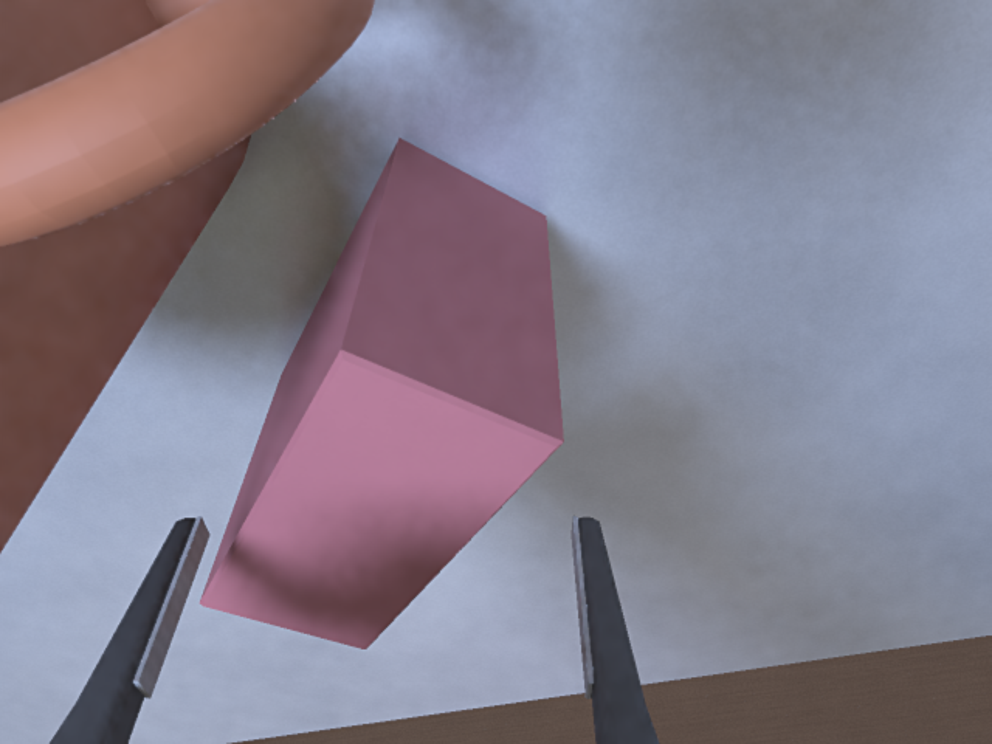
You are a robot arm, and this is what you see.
1. Q: how far are the fingertips from pixel [411, 78]?
about 8.2 centimeters
2. From the fingertips, how far forward (along the gripper axis) is pixel [961, 575]?
about 6.4 centimeters
3. What is the depth gap between the gripper fingertips and pixel [850, 138], along the approach direction only?
about 6.6 centimeters
4. Say whether the arm needs to shift left or right to align with pixel [850, 138].
right
5. whats the distance gripper tips -> the box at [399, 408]
about 2.8 centimeters
6. Lateral offset, tool tip to pixel [961, 575]?
17.7 centimeters to the right
